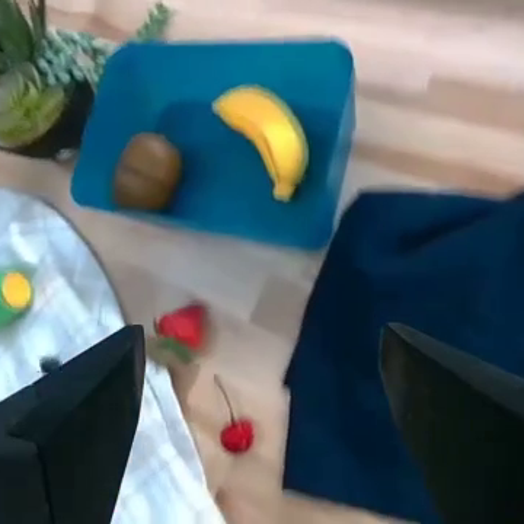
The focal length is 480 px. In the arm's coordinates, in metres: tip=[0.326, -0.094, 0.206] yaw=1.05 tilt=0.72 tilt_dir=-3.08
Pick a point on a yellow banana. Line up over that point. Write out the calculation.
Yellow banana: pixel (267, 131)
Spot straight below the gripper: (390, 361)
Gap right in the image ≈ -0.063 m
Gap up in the image ≈ 0.153 m
Image right, in the arm's axes = (cos(yaw), sin(yaw)) = (cos(1.05), sin(1.05)) = (0.498, 0.867)
Image up, in the arm's axes = (-sin(yaw), cos(yaw)) = (-0.867, 0.498)
Move = gap right * image right + gap up * image up = -0.063 * (0.498, 0.867) + 0.153 * (-0.867, 0.498) = (-0.164, 0.022) m
Target = tip + move = (0.326, -0.094) + (-0.164, 0.022) = (0.162, -0.072) m
Distance to move = sqrt((-0.164)^2 + 0.022^2) = 0.165 m
Lined up to begin with (within 0.02 m)? 0.165 >= 0.02, so no
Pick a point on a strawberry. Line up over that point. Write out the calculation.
Strawberry: pixel (182, 326)
Spot straight below the gripper: (390, 361)
Gap right in the image ≈ -0.132 m
Gap up in the image ≈ 0.025 m
Image right, in the arm's axes = (cos(yaw), sin(yaw)) = (cos(1.05), sin(1.05)) = (0.498, 0.867)
Image up, in the arm's axes = (-sin(yaw), cos(yaw)) = (-0.867, 0.498)
Move = gap right * image right + gap up * image up = -0.132 * (0.498, 0.867) + 0.025 * (-0.867, 0.498) = (-0.087, -0.102) m
Target = tip + move = (0.326, -0.094) + (-0.087, -0.102) = (0.239, -0.196) m
Distance to move = sqrt((-0.087)^2 + (-0.102)^2) = 0.134 m
Lined up to begin with (within 0.02 m)? 0.134 >= 0.02, so no
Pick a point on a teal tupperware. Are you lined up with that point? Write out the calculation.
Teal tupperware: pixel (201, 204)
Spot straight below the gripper: (390, 361)
Gap right in the image ≈ -0.132 m
Gap up in the image ≈ 0.122 m
Image right, in the arm's axes = (cos(yaw), sin(yaw)) = (cos(1.05), sin(1.05)) = (0.498, 0.867)
Image up, in the arm's axes = (-sin(yaw), cos(yaw)) = (-0.867, 0.498)
Move = gap right * image right + gap up * image up = -0.132 * (0.498, 0.867) + 0.122 * (-0.867, 0.498) = (-0.172, -0.054) m
Target = tip + move = (0.326, -0.094) + (-0.172, -0.054) = (0.154, -0.148) m
Distance to move = sqrt((-0.172)^2 + (-0.054)^2) = 0.180 m
Lined up (within 0.02 m)? 0.180 >= 0.02, so no
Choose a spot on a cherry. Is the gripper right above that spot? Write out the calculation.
Cherry: pixel (236, 434)
Spot straight below the gripper: (390, 361)
Gap right in the image ≈ -0.101 m
Gap up in the image ≈ -0.047 m
Image right, in the arm's axes = (cos(yaw), sin(yaw)) = (cos(1.05), sin(1.05)) = (0.498, 0.867)
Image up, in the arm's axes = (-sin(yaw), cos(yaw)) = (-0.867, 0.498)
Move = gap right * image right + gap up * image up = -0.101 * (0.498, 0.867) + (-0.047) * (-0.867, 0.498) = (-0.010, -0.111) m
Target = tip + move = (0.326, -0.094) + (-0.010, -0.111) = (0.316, -0.205) m
Distance to move = sqrt((-0.010)^2 + (-0.111)^2) = 0.111 m
Lined up (within 0.02 m)? 0.111 >= 0.02, so no
